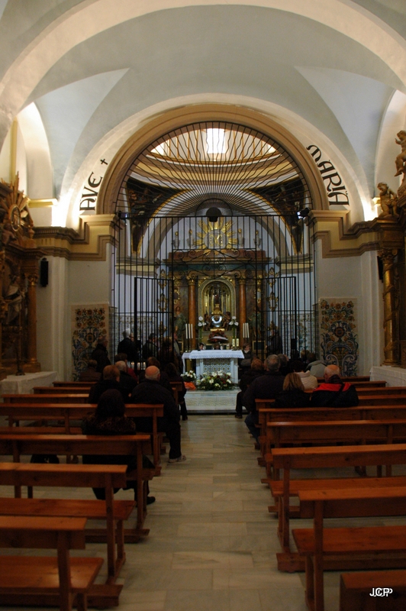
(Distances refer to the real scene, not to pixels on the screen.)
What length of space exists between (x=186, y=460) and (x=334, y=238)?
6853 mm

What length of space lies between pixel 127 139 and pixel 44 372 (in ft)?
19.0

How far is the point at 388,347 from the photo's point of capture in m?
9.00

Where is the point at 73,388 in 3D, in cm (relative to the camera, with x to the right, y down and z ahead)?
(-202, 129, 761)

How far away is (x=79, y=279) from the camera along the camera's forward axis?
1099 cm

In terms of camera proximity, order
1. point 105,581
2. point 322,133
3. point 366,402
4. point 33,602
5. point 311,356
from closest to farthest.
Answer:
point 33,602 → point 105,581 → point 366,402 → point 311,356 → point 322,133

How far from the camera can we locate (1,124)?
7027 millimetres

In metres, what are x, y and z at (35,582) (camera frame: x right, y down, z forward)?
(-0.74, 1.22, 2.15)

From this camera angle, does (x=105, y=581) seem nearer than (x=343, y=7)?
Yes

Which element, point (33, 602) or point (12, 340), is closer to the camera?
point (33, 602)

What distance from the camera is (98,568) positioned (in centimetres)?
246

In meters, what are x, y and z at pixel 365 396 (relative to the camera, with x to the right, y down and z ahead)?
(2.06, 1.16, 6.20)

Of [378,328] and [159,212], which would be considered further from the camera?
[159,212]

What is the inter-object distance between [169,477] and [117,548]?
2.00 m

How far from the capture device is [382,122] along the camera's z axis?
990 centimetres

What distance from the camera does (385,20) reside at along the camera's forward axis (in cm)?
662

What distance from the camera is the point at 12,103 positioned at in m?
7.08

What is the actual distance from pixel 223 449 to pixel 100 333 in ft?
17.1

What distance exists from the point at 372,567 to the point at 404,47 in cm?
646

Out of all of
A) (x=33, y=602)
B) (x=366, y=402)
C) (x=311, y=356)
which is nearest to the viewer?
(x=33, y=602)

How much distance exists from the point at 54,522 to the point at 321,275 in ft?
31.0

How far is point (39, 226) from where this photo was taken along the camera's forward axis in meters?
10.2

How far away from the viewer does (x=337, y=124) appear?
10.3 metres
